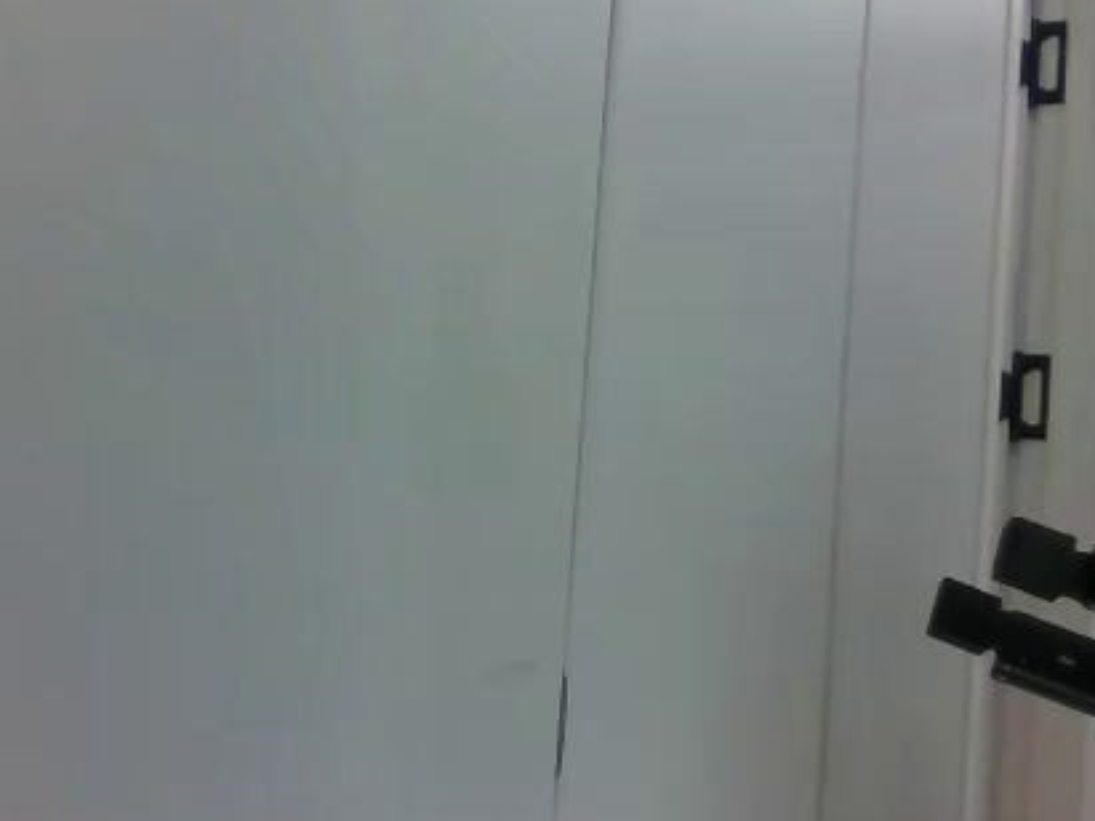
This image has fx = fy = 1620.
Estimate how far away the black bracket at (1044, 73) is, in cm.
128.1
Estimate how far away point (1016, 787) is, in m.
1.24
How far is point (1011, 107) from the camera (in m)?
1.23
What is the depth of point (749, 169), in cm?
77.5
